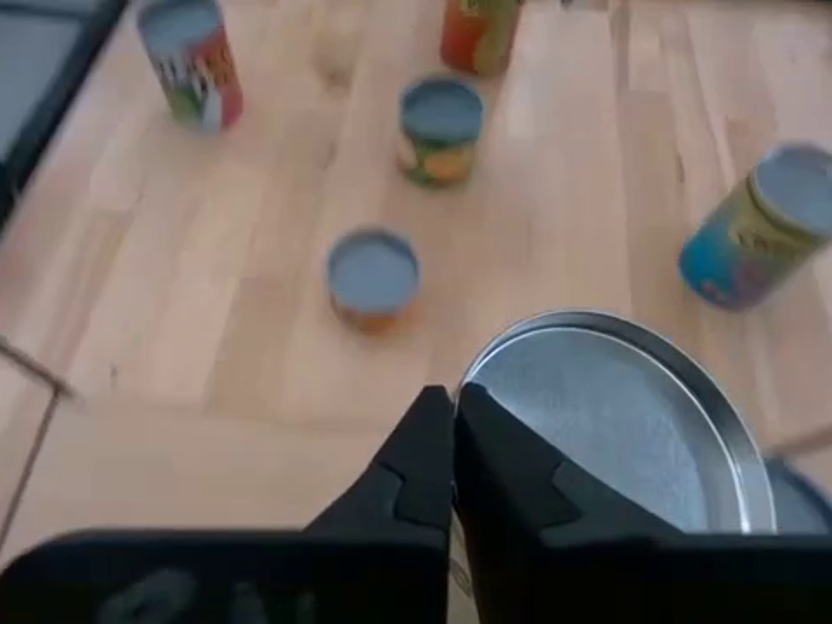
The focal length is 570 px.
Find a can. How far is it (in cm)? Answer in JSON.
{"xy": [798, 205], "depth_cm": 32.7}
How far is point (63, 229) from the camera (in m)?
0.419
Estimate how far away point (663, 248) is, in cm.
42.6
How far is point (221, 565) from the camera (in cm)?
3.4
